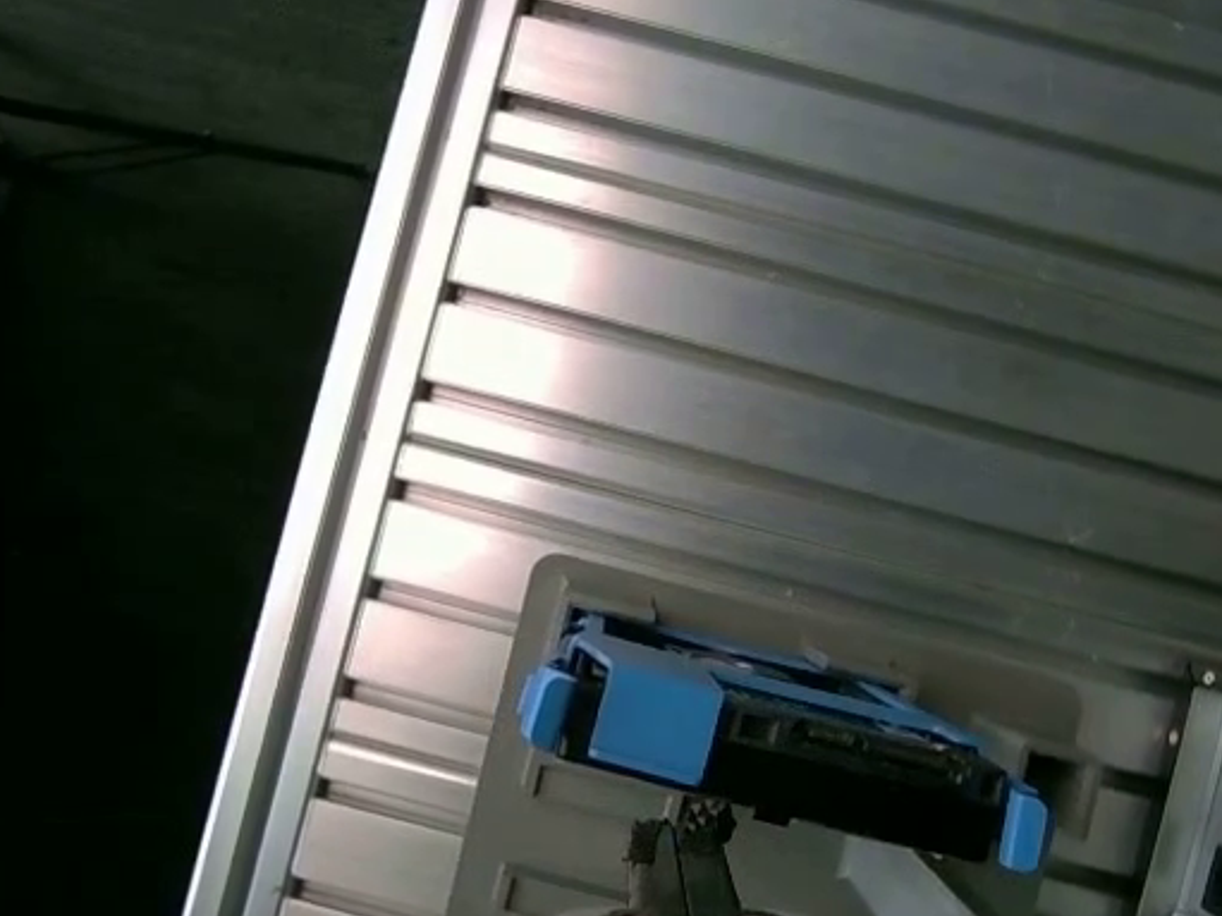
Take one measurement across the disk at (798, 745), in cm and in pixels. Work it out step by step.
Physical span ~ 11.4 cm
Edge pixels: (530, 674), (1048, 812)
Apparent span = sqrt((1048 - 530)**2 + (812 - 674)**2) = 536 px
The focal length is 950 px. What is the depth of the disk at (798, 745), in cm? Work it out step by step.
Depth = focal length * physical span / apparent span = 950 * 11.4 / 536 = 20.2 cm
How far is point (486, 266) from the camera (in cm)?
36.7
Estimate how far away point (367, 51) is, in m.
1.175
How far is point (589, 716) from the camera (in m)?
0.207
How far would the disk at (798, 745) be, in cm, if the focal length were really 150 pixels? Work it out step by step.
Depth = focal length * physical span / apparent span = 150 * 11.4 / 536 = 3.2 cm
